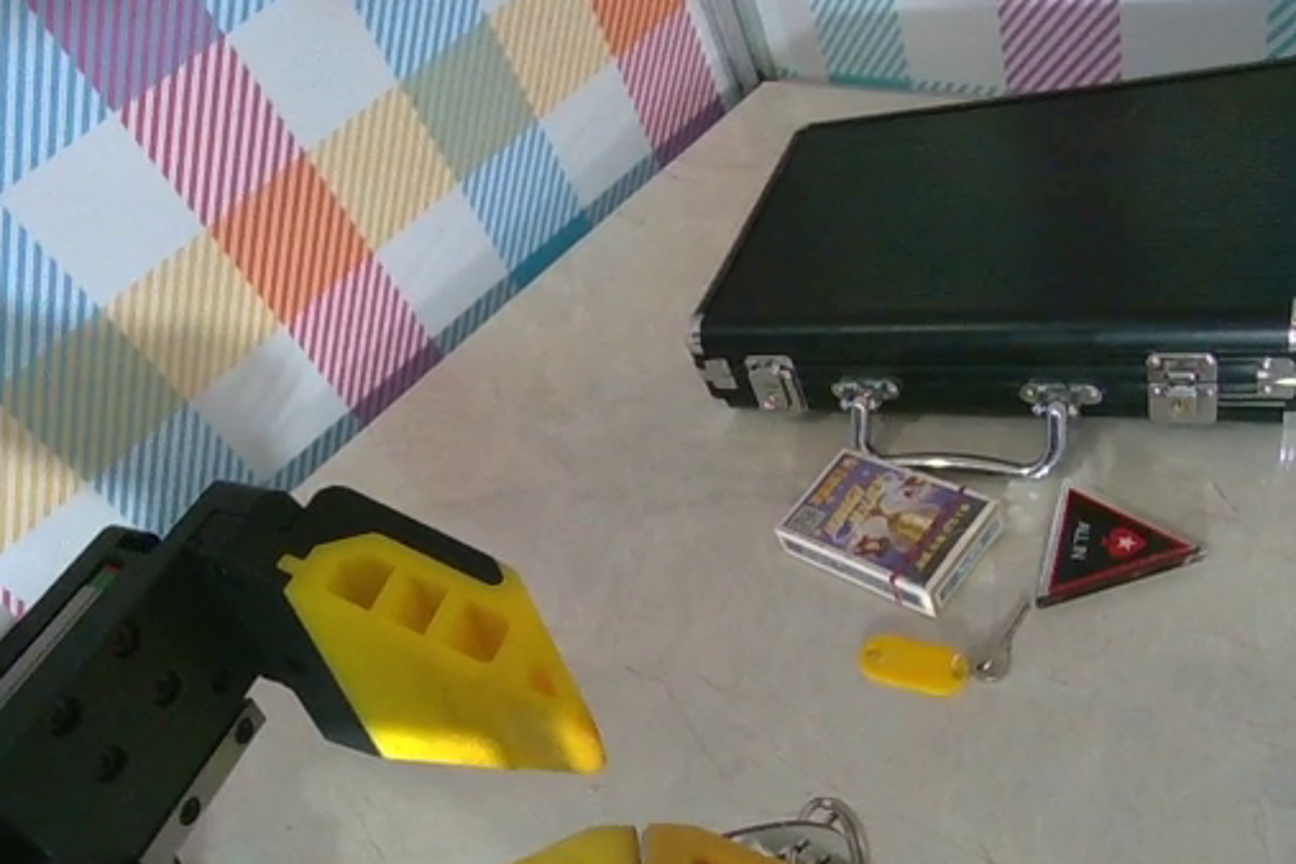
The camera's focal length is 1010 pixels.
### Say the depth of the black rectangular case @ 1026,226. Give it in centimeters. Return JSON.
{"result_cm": 49.2}

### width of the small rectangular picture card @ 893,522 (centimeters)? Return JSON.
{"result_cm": 8.9}

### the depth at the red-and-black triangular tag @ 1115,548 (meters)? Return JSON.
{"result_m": 0.424}

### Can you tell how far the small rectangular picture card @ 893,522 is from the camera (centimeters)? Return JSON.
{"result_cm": 46.4}

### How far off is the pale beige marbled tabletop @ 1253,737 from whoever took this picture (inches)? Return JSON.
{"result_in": 14.1}

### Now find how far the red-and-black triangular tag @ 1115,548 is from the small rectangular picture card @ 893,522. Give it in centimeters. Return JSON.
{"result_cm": 9.4}

